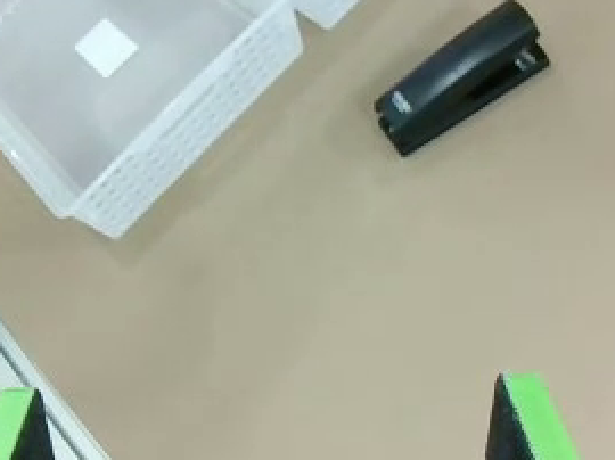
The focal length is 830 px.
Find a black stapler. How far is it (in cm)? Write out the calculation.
Pixel: (493, 58)
Edge pixels: (384, 128), (536, 27)
Size in the image = √((536 − 384)² + (128 − 27)²) = 182 px
Real size ≈ 11.5 cm
Distance from the camera = focal length × real size / size in the image = 830 × 11.5 / 182 = 52.4 cm
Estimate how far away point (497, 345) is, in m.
0.460
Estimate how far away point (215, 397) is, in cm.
49.8
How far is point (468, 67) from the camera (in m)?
0.494
